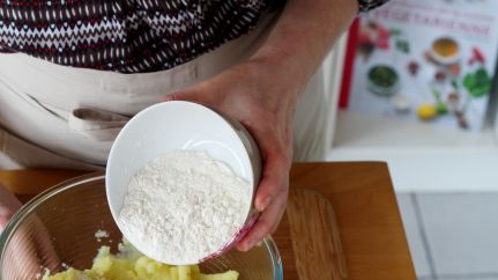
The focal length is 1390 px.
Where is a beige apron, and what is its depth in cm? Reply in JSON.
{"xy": [84, 103], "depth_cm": 125.4}
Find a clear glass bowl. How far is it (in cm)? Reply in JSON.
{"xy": [76, 248], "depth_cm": 121.1}
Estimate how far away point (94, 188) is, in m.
1.20
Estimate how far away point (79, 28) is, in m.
1.17
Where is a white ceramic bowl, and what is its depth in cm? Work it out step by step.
Position in the image: (180, 137)
Edge pixels: (109, 153), (258, 152)
Apparent size = √((258 - 109)² + (153 - 152)²) = 149 px
Real size ≈ 11.5 cm
Distance from the camera = focal length × real size / apparent size = 1390 × 11.5 / 149 = 107.3 cm
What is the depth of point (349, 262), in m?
1.23
